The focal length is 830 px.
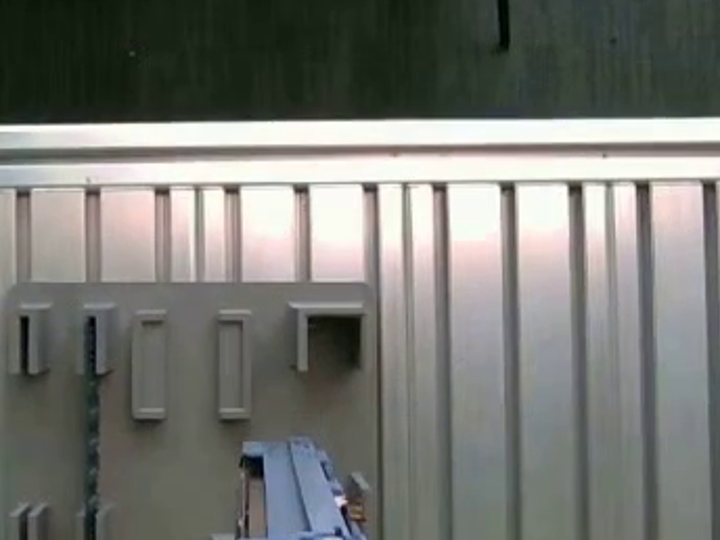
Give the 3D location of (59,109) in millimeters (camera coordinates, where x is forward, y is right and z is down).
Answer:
(1225, -458, -246)

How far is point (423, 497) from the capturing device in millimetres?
478

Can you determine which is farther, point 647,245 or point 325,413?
point 647,245

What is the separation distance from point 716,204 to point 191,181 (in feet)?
1.003

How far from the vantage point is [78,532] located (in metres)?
0.417

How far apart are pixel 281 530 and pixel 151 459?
295 millimetres

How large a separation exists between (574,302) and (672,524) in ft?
0.460

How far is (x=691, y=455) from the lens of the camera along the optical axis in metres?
0.504

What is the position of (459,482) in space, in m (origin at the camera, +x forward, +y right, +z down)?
(0.482, 0.056, 0.121)

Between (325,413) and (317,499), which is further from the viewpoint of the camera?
(325,413)

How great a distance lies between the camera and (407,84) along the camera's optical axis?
1.309m

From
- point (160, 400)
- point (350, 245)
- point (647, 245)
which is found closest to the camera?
point (160, 400)

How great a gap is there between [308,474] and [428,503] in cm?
28.8

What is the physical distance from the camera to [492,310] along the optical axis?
0.489 m

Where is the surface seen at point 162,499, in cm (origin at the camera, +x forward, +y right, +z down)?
(44.5, -10.9, 12.6)

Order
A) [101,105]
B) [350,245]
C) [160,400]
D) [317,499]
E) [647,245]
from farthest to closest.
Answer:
[101,105], [647,245], [350,245], [160,400], [317,499]

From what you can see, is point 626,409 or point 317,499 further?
point 626,409

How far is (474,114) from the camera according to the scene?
1.326 metres

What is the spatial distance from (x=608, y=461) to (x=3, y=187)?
0.379 m

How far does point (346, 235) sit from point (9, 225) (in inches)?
7.50

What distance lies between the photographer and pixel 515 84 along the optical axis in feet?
4.398

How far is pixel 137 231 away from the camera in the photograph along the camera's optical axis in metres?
0.457

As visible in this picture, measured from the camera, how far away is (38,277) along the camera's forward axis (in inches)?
17.58
